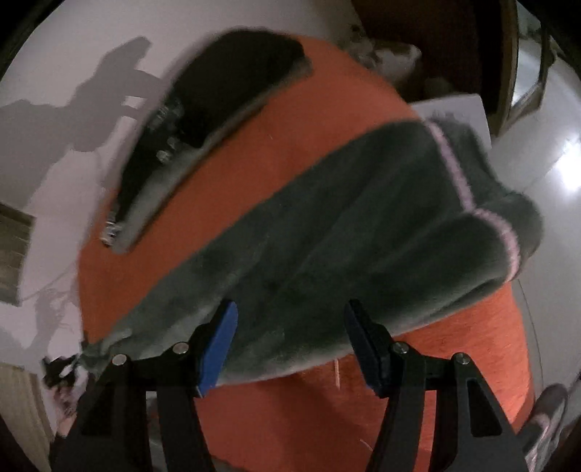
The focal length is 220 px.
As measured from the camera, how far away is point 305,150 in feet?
0.778

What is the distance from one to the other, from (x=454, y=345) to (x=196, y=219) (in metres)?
0.349

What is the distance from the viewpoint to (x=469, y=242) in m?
0.134

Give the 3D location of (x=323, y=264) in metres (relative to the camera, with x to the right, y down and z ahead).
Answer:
(0.030, 0.017, 0.197)

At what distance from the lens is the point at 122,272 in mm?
452

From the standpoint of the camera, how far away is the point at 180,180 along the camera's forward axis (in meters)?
0.370

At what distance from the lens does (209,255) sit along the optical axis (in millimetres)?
282

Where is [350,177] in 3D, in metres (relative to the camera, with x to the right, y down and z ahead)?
(0.058, -0.065, 0.201)

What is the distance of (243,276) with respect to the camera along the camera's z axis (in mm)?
245

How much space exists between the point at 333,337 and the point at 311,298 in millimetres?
41

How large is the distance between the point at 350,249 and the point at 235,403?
223 mm

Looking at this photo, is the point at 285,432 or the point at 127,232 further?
the point at 127,232

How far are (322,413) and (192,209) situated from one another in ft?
1.075

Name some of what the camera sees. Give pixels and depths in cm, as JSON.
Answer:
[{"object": "pink-trimmed hem", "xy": [468, 196], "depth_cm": 15.0}, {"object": "tabletop", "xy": [291, 417], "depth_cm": 17.8}, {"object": "fleece garment", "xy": [344, 231], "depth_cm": 19.3}]

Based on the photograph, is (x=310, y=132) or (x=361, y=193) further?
(x=310, y=132)

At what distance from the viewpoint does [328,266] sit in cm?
19.4

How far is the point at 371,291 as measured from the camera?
0.556ft

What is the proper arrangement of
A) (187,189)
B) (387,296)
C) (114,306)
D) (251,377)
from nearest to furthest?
1. (387,296)
2. (251,377)
3. (187,189)
4. (114,306)
